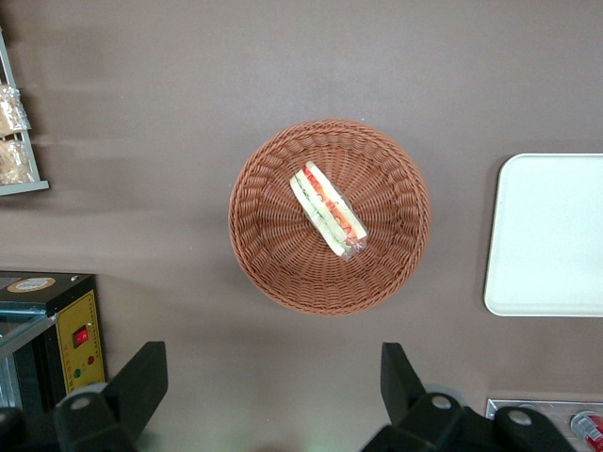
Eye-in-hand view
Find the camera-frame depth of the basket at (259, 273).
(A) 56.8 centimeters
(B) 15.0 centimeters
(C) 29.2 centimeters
(A) 56.8 centimeters
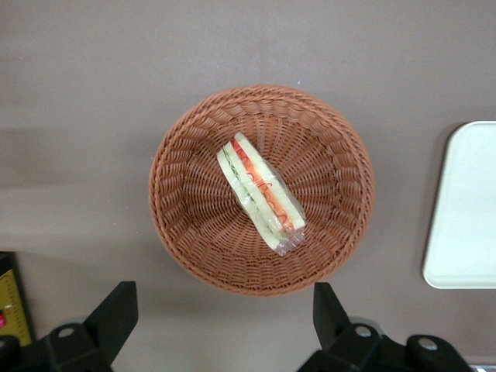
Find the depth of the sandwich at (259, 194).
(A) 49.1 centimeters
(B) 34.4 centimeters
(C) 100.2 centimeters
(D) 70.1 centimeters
(B) 34.4 centimeters
